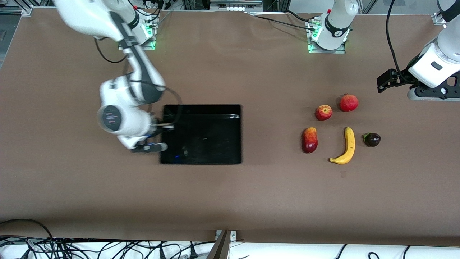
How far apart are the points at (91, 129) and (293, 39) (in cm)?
113.1
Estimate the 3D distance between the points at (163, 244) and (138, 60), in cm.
72.8
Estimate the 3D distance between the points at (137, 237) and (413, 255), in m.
1.124
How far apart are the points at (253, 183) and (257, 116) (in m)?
0.316
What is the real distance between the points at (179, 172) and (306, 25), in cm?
103.9
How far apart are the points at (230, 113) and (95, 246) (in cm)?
78.5
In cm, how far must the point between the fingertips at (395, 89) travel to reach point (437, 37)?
22.5
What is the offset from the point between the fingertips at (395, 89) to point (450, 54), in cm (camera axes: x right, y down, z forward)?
-5.0, -3.2, -22.7
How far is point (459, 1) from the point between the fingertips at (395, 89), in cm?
29.9
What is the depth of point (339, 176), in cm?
104.0
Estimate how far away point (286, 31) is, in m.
1.288
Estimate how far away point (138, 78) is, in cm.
65.1
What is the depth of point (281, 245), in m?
0.954
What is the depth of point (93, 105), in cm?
114.7
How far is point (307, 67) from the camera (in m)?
1.217
